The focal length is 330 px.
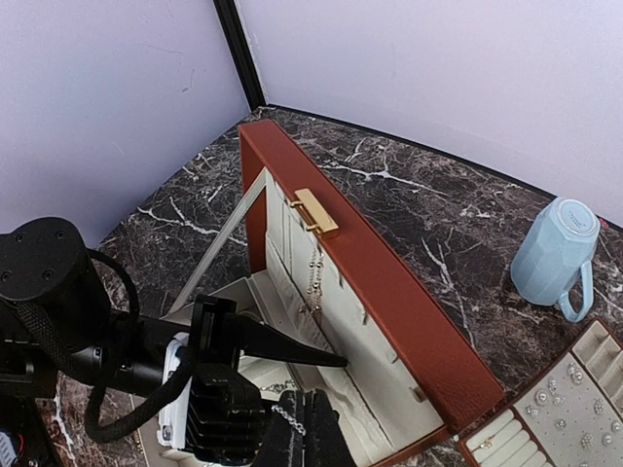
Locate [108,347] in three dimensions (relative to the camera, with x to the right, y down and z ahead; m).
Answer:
(-0.117, 0.068, 0.170)

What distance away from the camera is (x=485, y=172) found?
1.483 ft

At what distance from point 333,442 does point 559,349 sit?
353mm

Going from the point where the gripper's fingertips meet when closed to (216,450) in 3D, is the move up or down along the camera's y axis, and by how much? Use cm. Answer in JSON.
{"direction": "down", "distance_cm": 2.6}

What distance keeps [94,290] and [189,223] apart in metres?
0.365

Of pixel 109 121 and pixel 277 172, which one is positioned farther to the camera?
pixel 109 121

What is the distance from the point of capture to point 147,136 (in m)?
0.580

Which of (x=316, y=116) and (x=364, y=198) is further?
(x=316, y=116)

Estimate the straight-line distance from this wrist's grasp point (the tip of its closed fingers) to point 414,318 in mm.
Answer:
54

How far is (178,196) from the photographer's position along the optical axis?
0.558 metres

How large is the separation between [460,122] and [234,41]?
480 mm

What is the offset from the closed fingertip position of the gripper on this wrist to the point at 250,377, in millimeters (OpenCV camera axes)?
(-56, 102, 239)

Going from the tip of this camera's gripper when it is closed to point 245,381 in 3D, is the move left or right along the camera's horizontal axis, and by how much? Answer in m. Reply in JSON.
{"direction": "left", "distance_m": 0.022}

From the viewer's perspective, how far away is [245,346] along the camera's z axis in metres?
0.182

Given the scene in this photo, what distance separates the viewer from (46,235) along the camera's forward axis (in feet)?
0.455

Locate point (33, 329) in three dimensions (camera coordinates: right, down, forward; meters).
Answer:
(-0.132, 0.047, 0.123)

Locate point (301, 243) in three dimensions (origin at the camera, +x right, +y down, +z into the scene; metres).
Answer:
(-0.001, 0.006, 0.230)

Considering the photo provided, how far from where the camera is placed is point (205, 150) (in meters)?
0.634

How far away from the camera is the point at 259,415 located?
0.356ft

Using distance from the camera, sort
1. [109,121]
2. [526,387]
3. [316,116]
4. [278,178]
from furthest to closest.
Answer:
[316,116] > [109,121] > [526,387] > [278,178]

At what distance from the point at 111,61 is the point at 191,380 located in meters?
0.570

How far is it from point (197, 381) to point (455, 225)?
38.3 cm

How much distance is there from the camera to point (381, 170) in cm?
49.7

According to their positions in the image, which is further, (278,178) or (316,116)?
(316,116)

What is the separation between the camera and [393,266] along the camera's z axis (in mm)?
138

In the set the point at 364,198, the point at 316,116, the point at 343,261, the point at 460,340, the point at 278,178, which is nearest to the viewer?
the point at 460,340

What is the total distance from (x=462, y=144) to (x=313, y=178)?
0.413 metres
